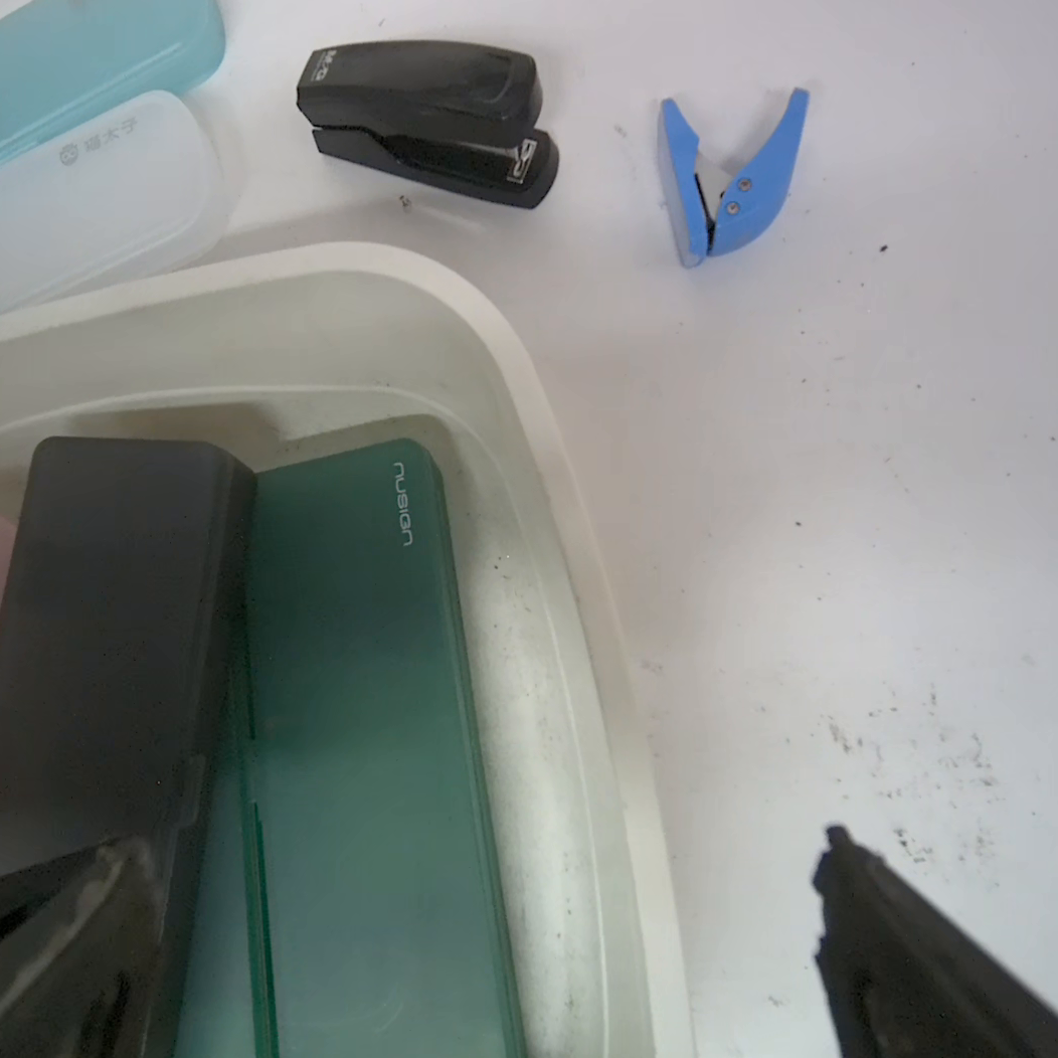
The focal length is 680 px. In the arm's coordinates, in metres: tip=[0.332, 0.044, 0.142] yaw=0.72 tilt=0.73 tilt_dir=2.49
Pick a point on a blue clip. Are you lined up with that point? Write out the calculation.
Blue clip: pixel (727, 189)
Going straight down, the gripper lands at: (543, 766)
Offset right in the image ≈ 0.069 m
Offset up in the image ≈ 0.182 m
Image right, in the arm's axes = (cos(yaw), sin(yaw)) = (cos(0.72), sin(0.72)) = (0.752, 0.659)
Image up, in the arm's axes = (-sin(yaw), cos(yaw)) = (-0.659, 0.752)
Move = offset right * image right + offset up * image up = 0.069 * (0.752, 0.659) + 0.182 * (-0.659, 0.752) = (-0.068, 0.182) m
Goal = tip + move = (0.332, 0.044) + (-0.068, 0.182) = (0.264, 0.226) m
Length of the move = sqrt((-0.068)^2 + 0.182^2) = 0.194 m
Lined up (within 0.02 m)? 0.194 >= 0.02, so no
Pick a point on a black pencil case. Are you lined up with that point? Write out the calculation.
Black pencil case: pixel (120, 627)
Going straight down, the gripper lands at: (543, 766)
Offset right in the image ≈ -0.129 m
Offset up in the image ≈ 0.038 m
Image right, in the arm's axes = (cos(yaw), sin(yaw)) = (cos(0.72), sin(0.72)) = (0.752, 0.659)
Image up, in the arm's axes = (-sin(yaw), cos(yaw)) = (-0.659, 0.752)
Move = offset right * image right + offset up * image up = -0.129 * (0.752, 0.659) + 0.038 * (-0.659, 0.752) = (-0.122, -0.056) m
Goal = tip + move = (0.332, 0.044) + (-0.122, -0.056) = (0.210, -0.012) m
Length of the move = sqrt((-0.122)^2 + (-0.056)^2) = 0.134 m
Lined up (within 0.02 m)? 0.134 >= 0.02, so no
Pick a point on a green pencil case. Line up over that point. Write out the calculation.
Green pencil case: pixel (371, 732)
Going straight down, the gripper lands at: (543, 766)
Offset right in the image ≈ -0.053 m
Offset up in the image ≈ 0.009 m
Image right, in the arm's axes = (cos(yaw), sin(yaw)) = (cos(0.72), sin(0.72)) = (0.752, 0.659)
Image up, in the arm's axes = (-sin(yaw), cos(yaw)) = (-0.659, 0.752)
Move = offset right * image right + offset up * image up = -0.053 * (0.752, 0.659) + 0.009 * (-0.659, 0.752) = (-0.046, -0.028) m
Goal = tip + move = (0.332, 0.044) + (-0.046, -0.028) = (0.286, 0.016) m
Length of the move = sqrt((-0.046)^2 + (-0.028)^2) = 0.054 m
Lined up already (within 0.02 m)? 0.054 >= 0.02, so no
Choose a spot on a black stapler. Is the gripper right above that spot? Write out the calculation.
Black stapler: pixel (429, 120)
Going straight down, the gripper lands at: (543, 766)
Offset right in the image ≈ -0.037 m
Offset up in the image ≈ 0.214 m
Image right, in the arm's axes = (cos(yaw), sin(yaw)) = (cos(0.72), sin(0.72)) = (0.752, 0.659)
Image up, in the arm's axes = (-sin(yaw), cos(yaw)) = (-0.659, 0.752)
Move = offset right * image right + offset up * image up = -0.037 * (0.752, 0.659) + 0.214 * (-0.659, 0.752) = (-0.169, 0.137) m
Goal = tip + move = (0.332, 0.044) + (-0.169, 0.137) = (0.163, 0.181) m
Length of the move = sqrt((-0.169)^2 + 0.137^2) = 0.218 m
Lined up (within 0.02 m)? 0.218 >= 0.02, so no
